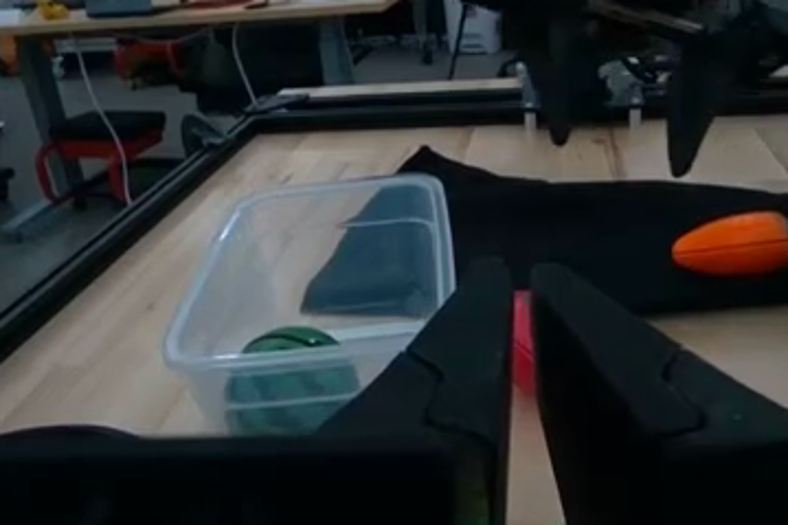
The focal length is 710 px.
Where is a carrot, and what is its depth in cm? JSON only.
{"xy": [747, 244], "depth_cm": 44.2}
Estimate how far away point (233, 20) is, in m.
2.161
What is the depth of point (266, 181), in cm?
68.8
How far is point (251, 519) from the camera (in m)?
0.035
